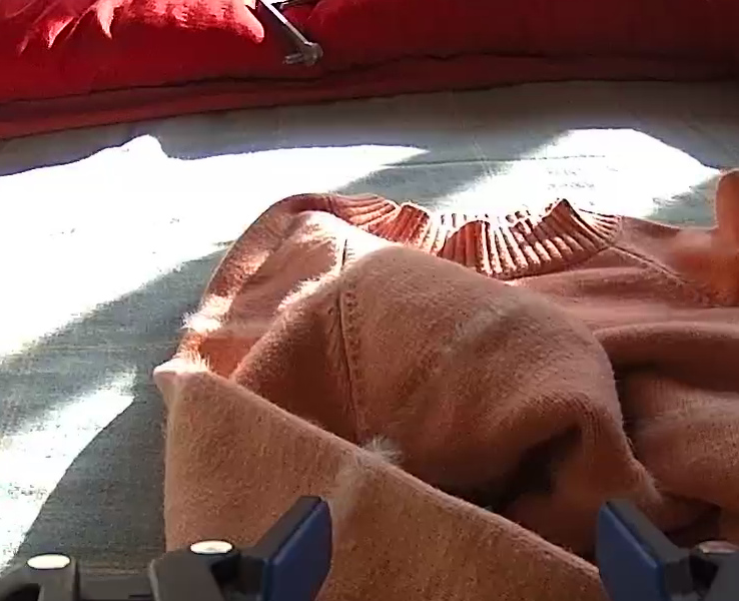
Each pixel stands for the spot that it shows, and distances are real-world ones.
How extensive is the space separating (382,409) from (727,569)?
0.21 metres

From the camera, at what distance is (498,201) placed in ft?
1.74

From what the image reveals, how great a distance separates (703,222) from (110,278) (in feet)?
1.36

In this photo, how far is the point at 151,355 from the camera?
1.323 ft

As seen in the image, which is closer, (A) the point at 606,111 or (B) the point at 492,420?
(B) the point at 492,420

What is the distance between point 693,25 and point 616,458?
2.178 feet

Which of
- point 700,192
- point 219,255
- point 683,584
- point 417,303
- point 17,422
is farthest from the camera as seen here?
point 700,192

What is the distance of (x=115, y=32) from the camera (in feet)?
2.26

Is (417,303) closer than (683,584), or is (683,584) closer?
(683,584)

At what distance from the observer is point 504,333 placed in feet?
0.90

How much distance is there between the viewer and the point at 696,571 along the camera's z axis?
93 millimetres

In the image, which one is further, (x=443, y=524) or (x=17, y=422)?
(x=17, y=422)

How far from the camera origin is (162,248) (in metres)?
0.50

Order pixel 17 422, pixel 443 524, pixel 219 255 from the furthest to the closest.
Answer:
pixel 219 255, pixel 17 422, pixel 443 524

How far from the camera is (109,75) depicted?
69.2 cm

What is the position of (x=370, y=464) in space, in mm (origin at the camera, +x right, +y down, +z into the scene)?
(0, 50, 225)

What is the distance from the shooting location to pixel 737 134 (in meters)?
0.65

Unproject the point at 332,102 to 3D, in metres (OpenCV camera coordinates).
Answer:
(-0.038, -0.189, 0.702)

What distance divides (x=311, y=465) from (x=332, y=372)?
0.249 ft

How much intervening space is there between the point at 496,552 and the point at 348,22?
625 mm

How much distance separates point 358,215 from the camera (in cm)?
47.2

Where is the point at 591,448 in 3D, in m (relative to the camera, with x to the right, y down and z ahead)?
(0.071, 0.048, 0.230)

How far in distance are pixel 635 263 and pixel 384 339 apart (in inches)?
7.33
